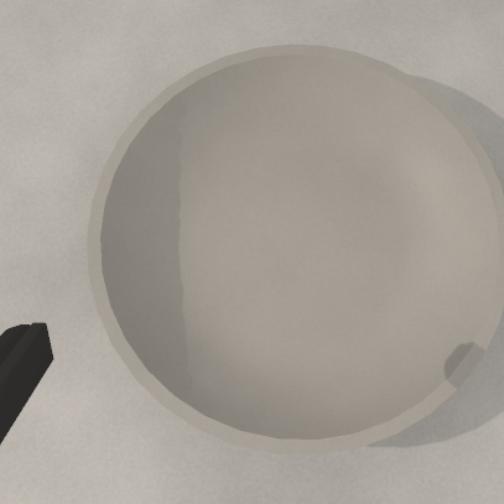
> how much up/down does the arm need to go, in the gripper's own frame, to face pixel (261, 389) straight on
(Unit: cm) Roughly is fine. Reply in plain English.
Offset is 5 cm down.
> Is my end effector aligned on the bowl @ (299, 249) inside 1 cm?
Nope
> Is pixel (261, 389) to your left, gripper-wise?
Yep
> What forward distance along the tool axis separates the fingertips from the bowl @ (299, 249) (cm)? Roughly is fine. Reply in plain English.
Roughly 7 cm ahead of the tips.
